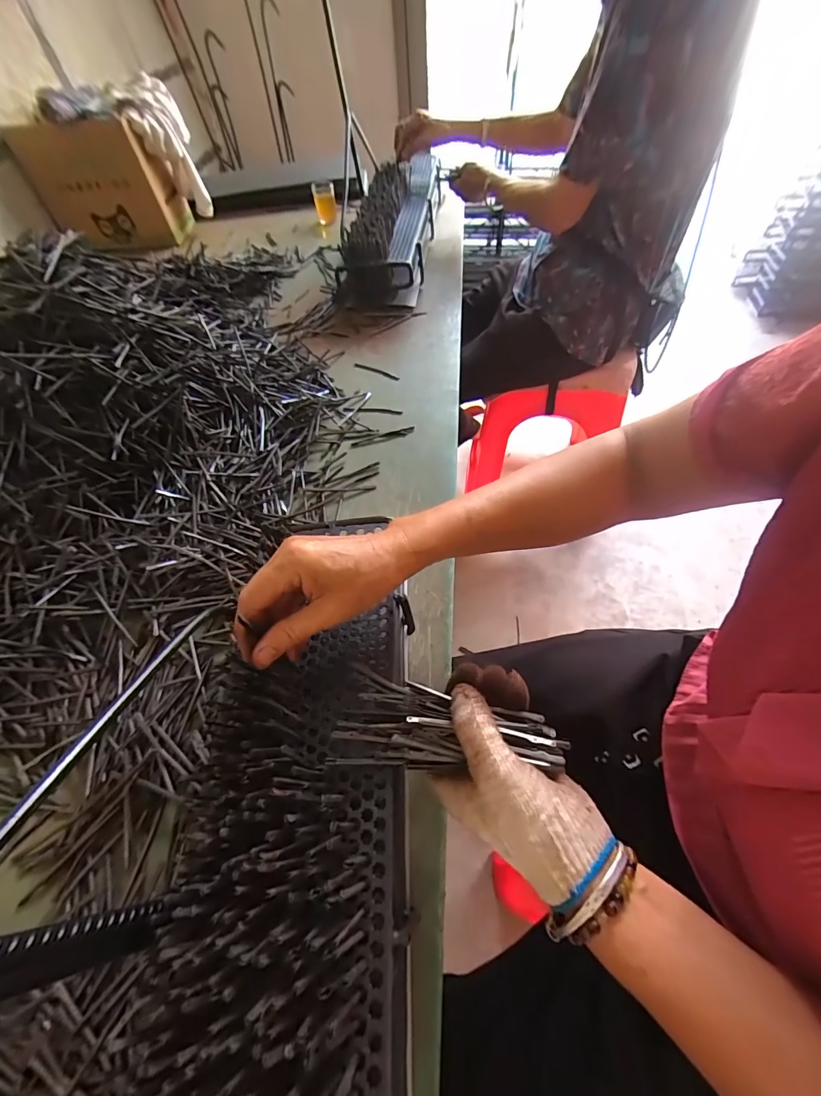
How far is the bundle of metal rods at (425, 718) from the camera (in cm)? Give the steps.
Endpoints: (333, 728), (568, 747)
Physical size ≈ 16.2 cm
Apparent size = √((568 − 333)² + (747 − 728)²) = 236 px
Focal length ≈ 410 px
Distance = focal length × physical size / apparent size = 410 × 16.2 / 236 = 28.1 cm
